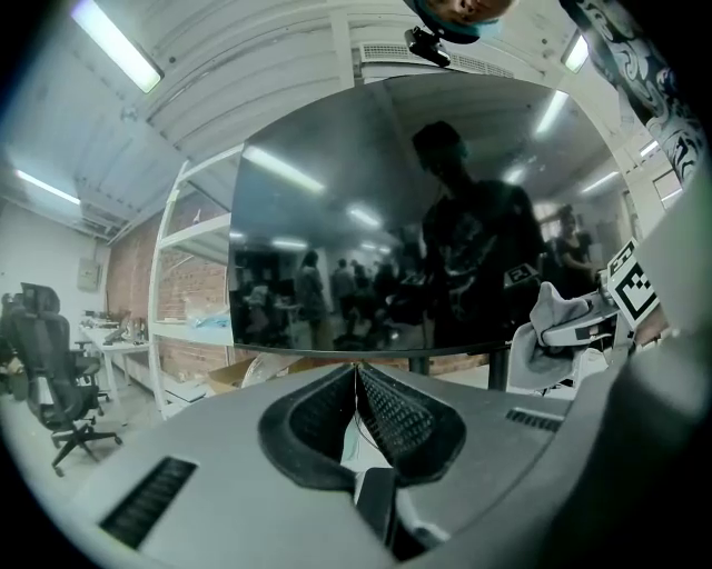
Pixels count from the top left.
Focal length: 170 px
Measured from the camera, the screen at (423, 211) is 289 millimeters away.
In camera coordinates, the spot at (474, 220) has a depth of 260 millimeters.
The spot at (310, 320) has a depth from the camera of 339 millimeters.
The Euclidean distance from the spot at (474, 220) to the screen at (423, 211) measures 97 millimeters.
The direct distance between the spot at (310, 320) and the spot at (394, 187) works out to 322 millimeters.
